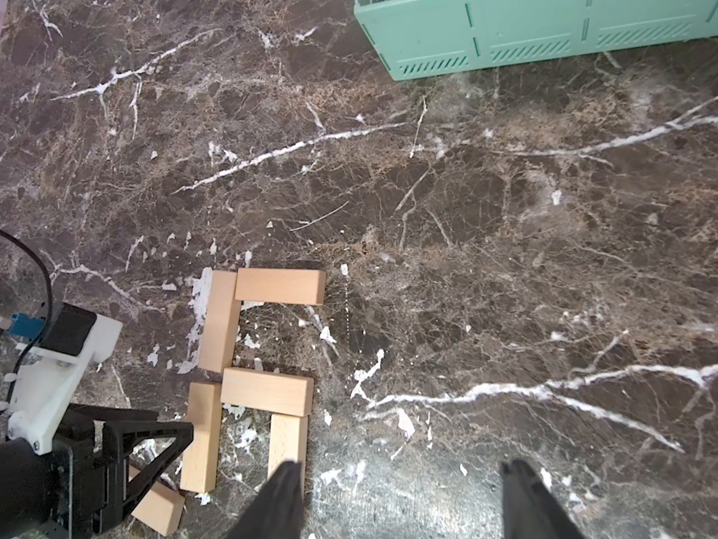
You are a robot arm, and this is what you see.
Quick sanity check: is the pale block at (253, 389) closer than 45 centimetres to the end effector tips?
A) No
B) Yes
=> B) Yes
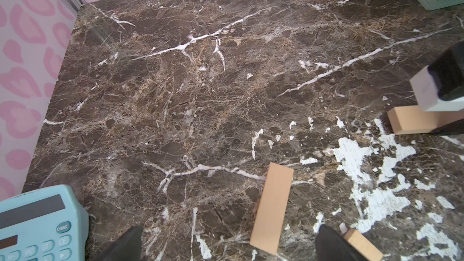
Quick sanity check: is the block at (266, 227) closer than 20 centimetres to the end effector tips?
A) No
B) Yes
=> B) Yes
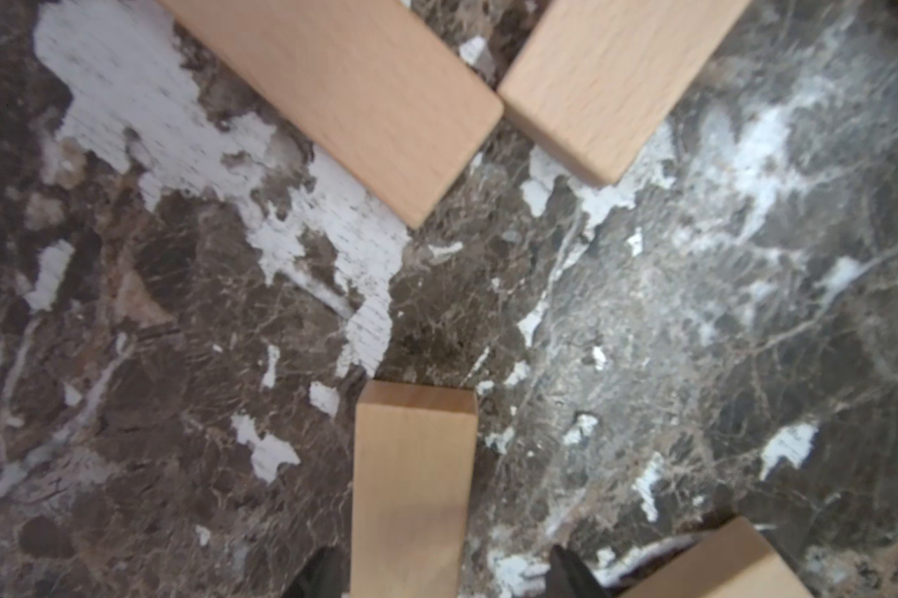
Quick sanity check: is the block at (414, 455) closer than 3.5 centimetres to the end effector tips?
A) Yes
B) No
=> A) Yes
